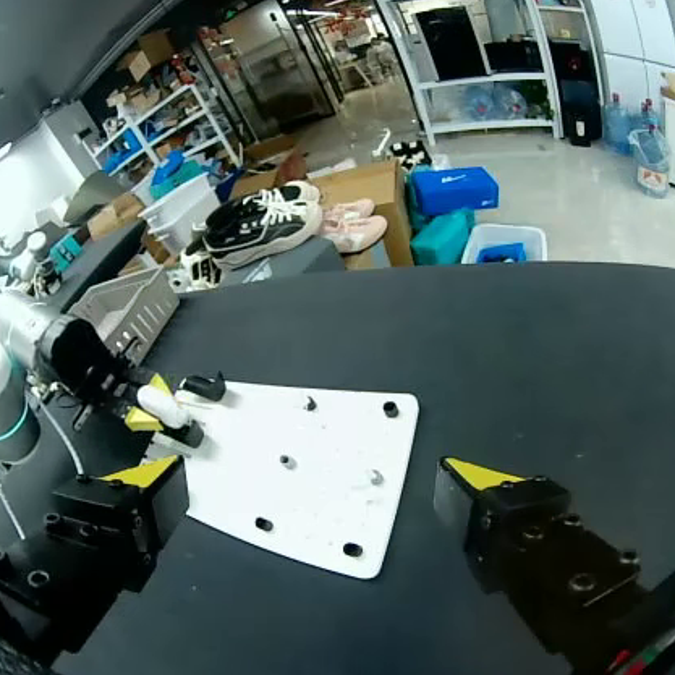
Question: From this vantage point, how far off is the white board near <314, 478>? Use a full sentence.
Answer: From the viewpoint of this photo, the white board near <314, 478> is 27.0cm away.

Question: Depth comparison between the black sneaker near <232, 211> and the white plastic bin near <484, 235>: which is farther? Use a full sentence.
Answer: For the black sneaker near <232, 211> versus the white plastic bin near <484, 235>, the deeper object is the white plastic bin.

